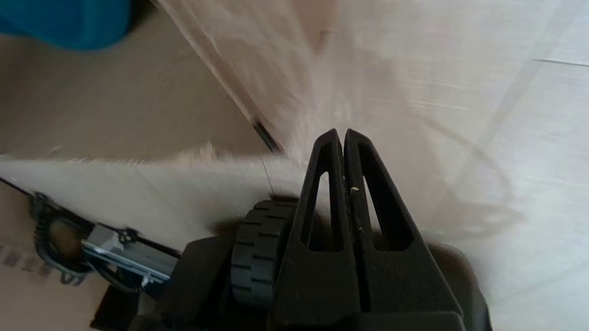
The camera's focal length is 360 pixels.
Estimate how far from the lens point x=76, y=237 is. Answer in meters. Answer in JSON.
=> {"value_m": 0.831}
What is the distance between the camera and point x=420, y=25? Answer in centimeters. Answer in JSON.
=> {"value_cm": 20.3}
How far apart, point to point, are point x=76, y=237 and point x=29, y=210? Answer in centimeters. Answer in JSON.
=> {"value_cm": 11.8}
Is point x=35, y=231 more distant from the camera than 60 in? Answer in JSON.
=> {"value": false}
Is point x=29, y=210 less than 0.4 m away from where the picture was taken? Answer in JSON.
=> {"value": false}
